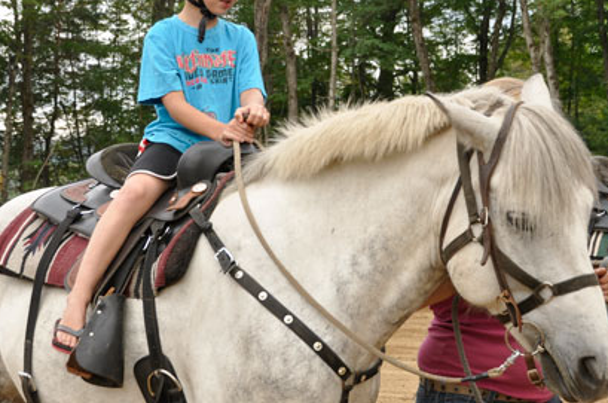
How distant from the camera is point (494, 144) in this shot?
2.04m

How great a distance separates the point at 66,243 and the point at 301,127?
1091 millimetres

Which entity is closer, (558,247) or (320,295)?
(558,247)

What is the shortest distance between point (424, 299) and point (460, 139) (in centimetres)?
52

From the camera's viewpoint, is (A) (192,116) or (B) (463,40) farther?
(B) (463,40)

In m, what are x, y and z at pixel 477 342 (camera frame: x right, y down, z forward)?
(0.54, 0.44, 2.61)

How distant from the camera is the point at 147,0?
27385 mm

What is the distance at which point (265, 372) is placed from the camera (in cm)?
231

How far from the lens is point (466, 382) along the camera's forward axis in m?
2.43

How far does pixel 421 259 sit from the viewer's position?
227 centimetres

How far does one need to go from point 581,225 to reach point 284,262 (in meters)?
0.85

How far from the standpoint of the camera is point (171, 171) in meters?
2.83

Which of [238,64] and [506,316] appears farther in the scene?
[238,64]

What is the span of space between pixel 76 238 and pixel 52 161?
28.4 meters

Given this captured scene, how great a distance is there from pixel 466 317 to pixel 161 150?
3.76 ft

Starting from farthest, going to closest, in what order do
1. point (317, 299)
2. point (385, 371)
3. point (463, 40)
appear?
point (463, 40) > point (385, 371) > point (317, 299)

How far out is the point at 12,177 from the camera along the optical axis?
29.7m

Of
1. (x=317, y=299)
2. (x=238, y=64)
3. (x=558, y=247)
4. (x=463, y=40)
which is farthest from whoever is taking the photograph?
(x=463, y=40)

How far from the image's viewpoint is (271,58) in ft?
90.8

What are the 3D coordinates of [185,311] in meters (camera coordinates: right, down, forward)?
(-0.36, 0.33, 2.55)

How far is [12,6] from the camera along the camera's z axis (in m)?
27.4

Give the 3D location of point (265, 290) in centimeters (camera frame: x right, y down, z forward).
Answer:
(-11, 25, 238)

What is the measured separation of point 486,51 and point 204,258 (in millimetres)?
27312
